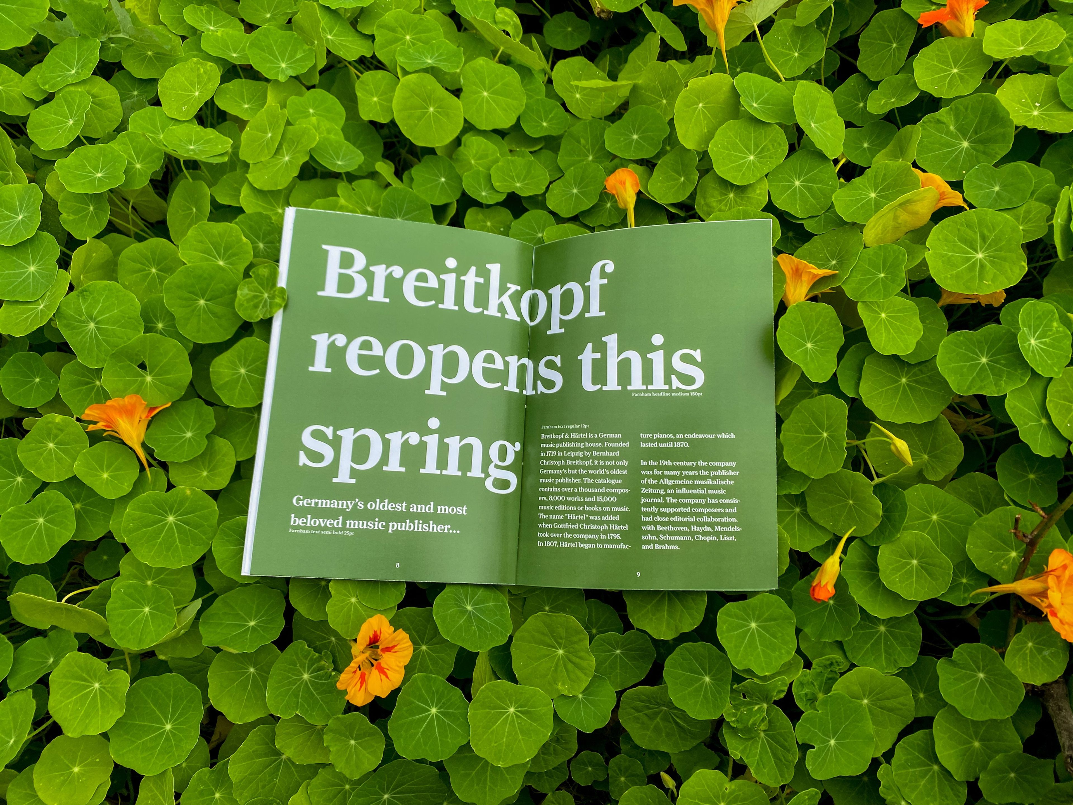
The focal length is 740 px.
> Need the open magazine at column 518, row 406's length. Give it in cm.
Around 31.1 centimetres.
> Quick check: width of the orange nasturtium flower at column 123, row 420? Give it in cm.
Around 3.6 centimetres.
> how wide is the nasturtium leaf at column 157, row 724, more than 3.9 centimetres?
Yes.
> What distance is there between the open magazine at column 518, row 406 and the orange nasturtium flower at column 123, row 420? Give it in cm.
Around 23.3 centimetres.
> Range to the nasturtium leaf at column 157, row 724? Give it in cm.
Around 43.0 centimetres.
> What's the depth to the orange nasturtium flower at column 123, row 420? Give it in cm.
Around 43.2 centimetres.
